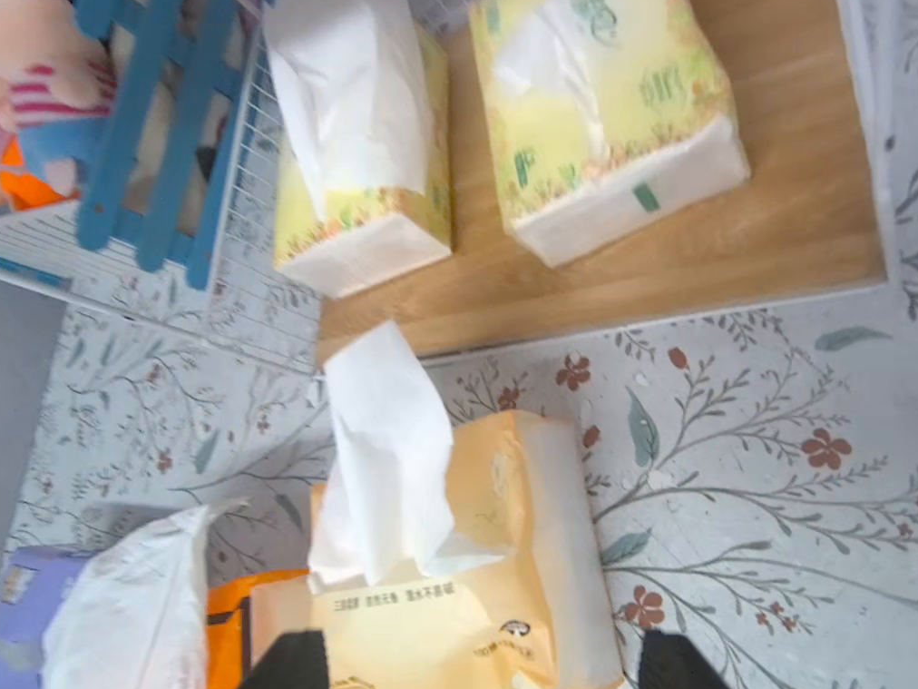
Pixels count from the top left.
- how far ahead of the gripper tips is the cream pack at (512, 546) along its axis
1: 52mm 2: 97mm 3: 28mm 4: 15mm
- 2
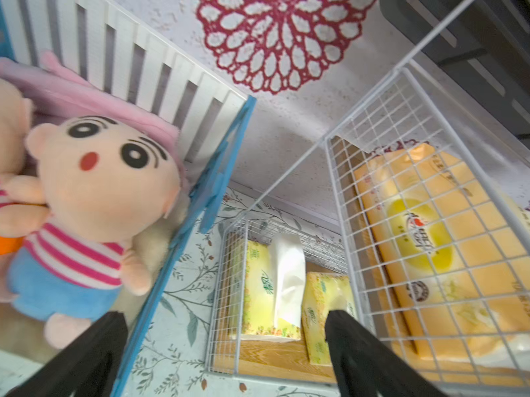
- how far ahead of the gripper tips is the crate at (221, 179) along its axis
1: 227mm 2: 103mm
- 2
